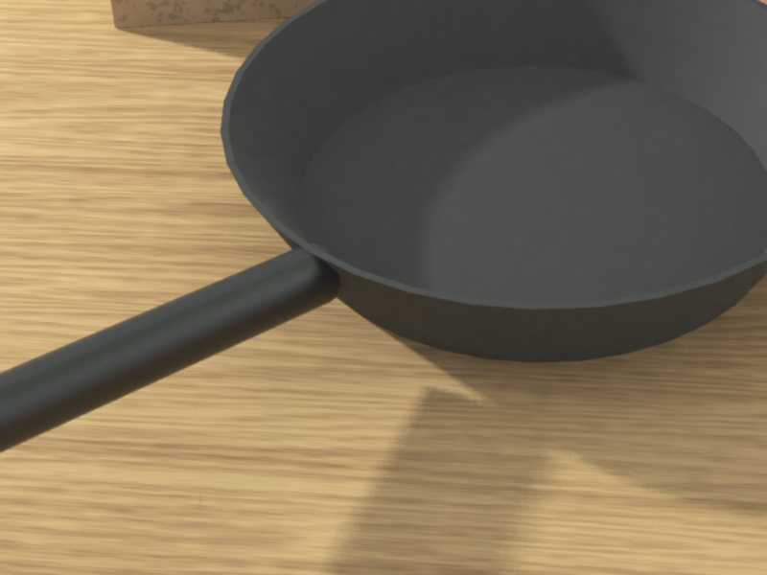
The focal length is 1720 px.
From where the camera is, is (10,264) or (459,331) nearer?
(459,331)

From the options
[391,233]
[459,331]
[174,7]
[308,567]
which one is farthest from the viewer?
[174,7]

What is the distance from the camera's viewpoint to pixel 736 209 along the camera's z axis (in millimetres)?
662

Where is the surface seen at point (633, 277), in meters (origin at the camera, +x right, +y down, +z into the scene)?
(0.092, -0.004, 0.632)

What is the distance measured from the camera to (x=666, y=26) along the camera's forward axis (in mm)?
727

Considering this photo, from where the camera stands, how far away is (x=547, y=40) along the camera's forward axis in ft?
2.44

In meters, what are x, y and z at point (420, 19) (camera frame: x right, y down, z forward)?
(0.016, -0.115, 0.737)

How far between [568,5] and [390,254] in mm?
163

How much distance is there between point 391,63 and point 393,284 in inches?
7.43

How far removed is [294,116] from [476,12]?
10.2 centimetres

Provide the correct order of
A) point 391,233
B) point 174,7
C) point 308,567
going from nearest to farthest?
point 308,567, point 391,233, point 174,7

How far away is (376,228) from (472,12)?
0.434 feet

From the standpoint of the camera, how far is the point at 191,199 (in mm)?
687

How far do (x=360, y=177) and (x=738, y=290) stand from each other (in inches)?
6.60

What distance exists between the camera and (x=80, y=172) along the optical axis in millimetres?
704

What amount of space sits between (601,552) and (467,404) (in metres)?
0.08

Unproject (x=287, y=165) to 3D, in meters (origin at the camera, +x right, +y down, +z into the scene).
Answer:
(-0.038, -0.048, 0.680)

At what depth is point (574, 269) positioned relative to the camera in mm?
637

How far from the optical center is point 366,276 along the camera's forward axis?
57.3 cm

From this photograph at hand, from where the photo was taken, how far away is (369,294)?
0.59 meters

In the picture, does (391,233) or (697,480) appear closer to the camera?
(697,480)

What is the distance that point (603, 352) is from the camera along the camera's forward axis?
1.967 ft
